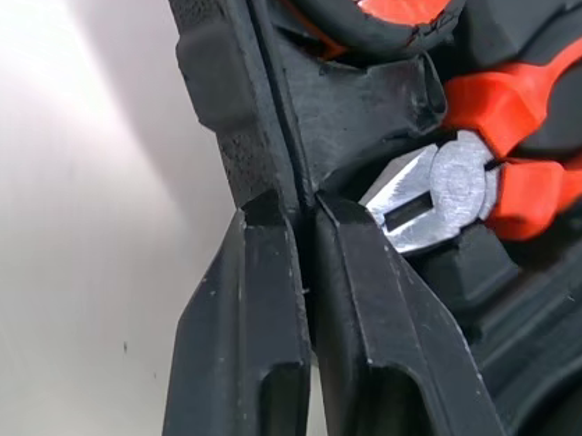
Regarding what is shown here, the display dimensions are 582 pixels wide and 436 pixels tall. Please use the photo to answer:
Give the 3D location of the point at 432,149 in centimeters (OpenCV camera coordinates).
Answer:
(3.0, -1.5, 11.9)

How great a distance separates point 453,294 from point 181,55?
75 millimetres

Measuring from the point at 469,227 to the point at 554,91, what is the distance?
0.050m

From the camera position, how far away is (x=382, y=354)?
2.51 inches

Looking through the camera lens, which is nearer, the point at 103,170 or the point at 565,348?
the point at 565,348

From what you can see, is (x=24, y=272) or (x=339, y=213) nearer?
(x=339, y=213)

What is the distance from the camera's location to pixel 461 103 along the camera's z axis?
129 mm

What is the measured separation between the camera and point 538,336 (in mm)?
127

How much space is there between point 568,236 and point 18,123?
0.489ft

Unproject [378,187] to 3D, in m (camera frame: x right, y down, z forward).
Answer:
(0.017, -0.006, 0.112)

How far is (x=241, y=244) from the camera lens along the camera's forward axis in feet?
0.259

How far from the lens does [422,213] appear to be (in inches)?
4.59

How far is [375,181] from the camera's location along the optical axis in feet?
0.372

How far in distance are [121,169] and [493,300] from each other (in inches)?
4.11

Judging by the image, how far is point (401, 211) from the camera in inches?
4.52

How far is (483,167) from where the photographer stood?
0.411ft
